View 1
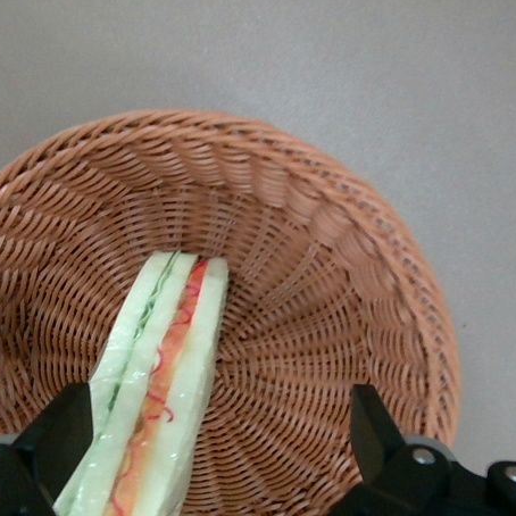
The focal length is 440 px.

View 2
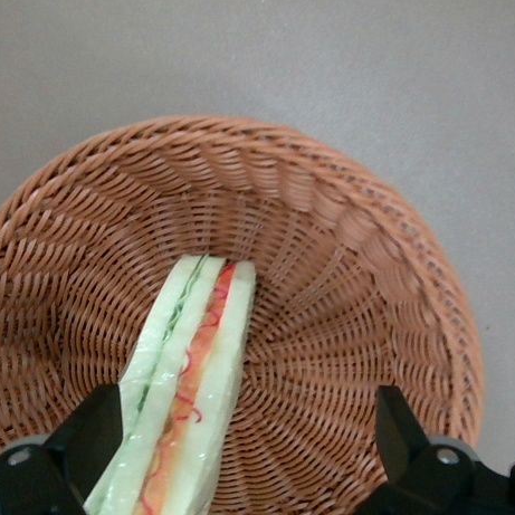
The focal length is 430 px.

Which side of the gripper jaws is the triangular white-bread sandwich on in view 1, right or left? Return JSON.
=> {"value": "left"}
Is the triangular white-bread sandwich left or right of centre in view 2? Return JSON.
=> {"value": "left"}
